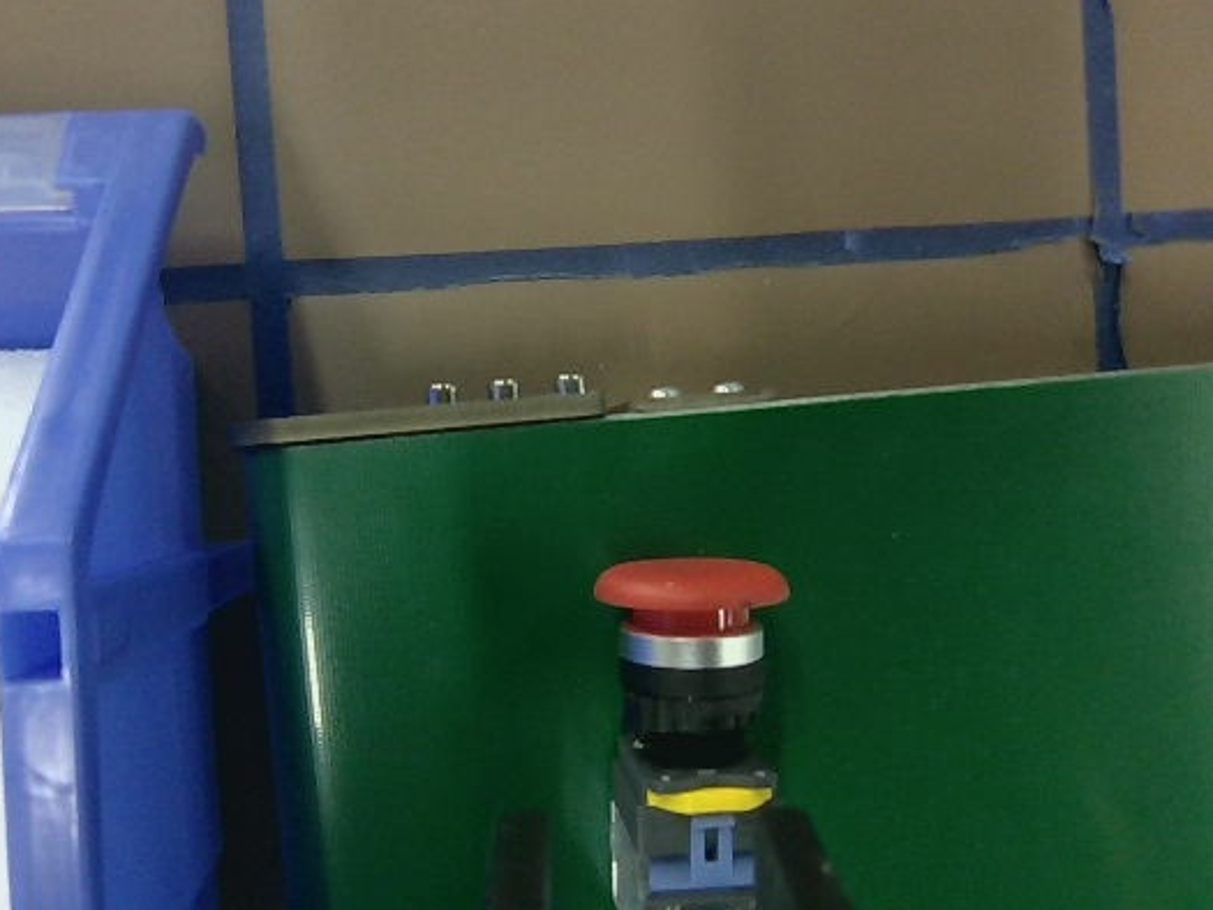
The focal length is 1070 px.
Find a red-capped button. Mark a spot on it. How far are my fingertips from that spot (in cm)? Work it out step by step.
Where the fingertips would meet: at (648, 877), depth ≈ 16.0 cm
Red-capped button: at (675, 594), depth ≈ 21.5 cm
Ahead = object depth - fingertip depth = 21.5 - 16.0 = 5.5 cm
Right of the fingertips ≈ 1.0 cm
Down from the fingertips ≈ -3.7 cm
Straight-line distance = √(ahead² + right² + down²) = √(5.5² + 1.0² + (-3.7)²) = 6.7 cm
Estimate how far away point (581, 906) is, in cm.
22.9
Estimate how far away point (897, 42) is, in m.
0.31
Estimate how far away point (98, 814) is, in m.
0.16
